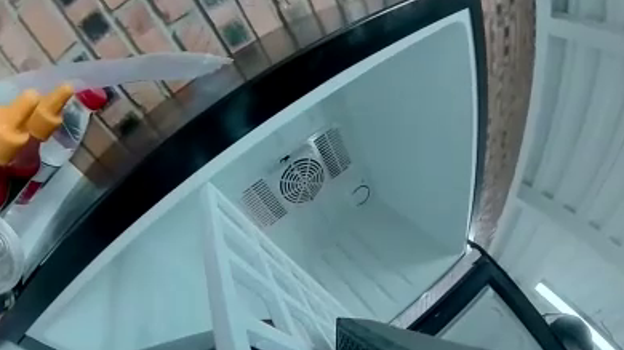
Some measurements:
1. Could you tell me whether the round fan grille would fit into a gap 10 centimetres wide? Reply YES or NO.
YES
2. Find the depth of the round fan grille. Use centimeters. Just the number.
40.1
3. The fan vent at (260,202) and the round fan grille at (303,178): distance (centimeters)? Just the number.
8.2
